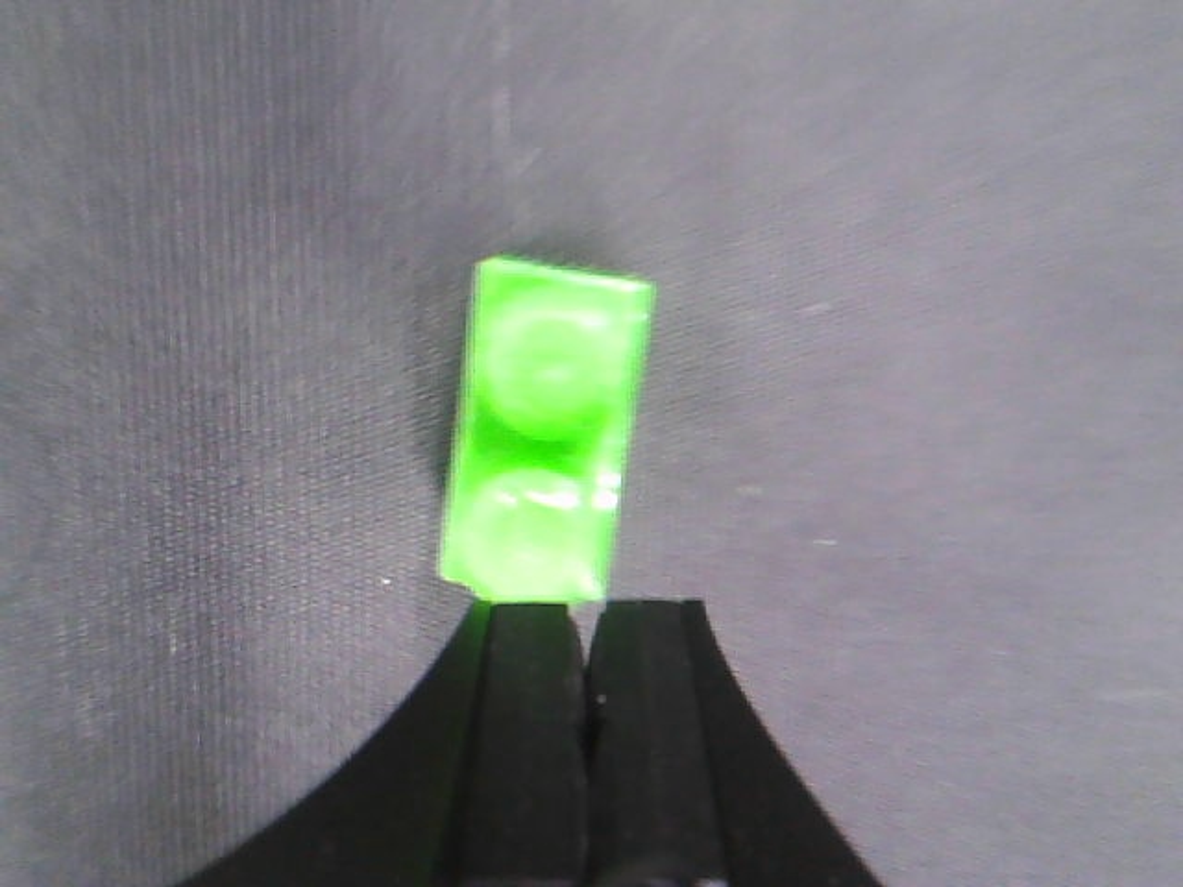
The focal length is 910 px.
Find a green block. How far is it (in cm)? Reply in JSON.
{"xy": [546, 435], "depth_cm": 15.3}
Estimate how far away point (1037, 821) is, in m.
0.214
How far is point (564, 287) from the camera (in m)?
0.150
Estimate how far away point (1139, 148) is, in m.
0.183
